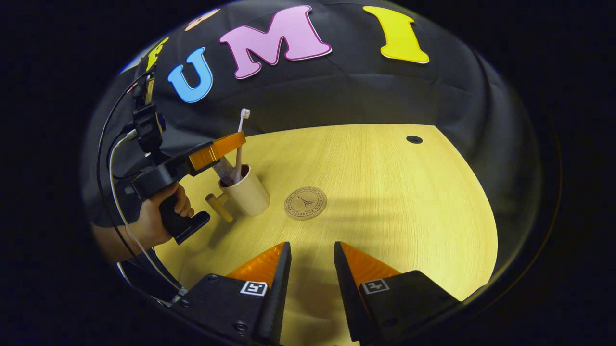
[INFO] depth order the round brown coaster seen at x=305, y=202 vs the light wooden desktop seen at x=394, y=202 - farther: the round brown coaster
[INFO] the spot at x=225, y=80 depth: 17.1 in
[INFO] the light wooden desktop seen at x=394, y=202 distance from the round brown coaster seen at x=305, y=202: 7.0 in
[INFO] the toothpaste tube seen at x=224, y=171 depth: 10.2 in
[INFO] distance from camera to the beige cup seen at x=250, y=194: 11.4 in
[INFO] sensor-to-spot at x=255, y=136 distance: 28.7 in
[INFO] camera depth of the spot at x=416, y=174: 11.3 in
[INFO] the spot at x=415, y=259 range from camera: 6.1 in
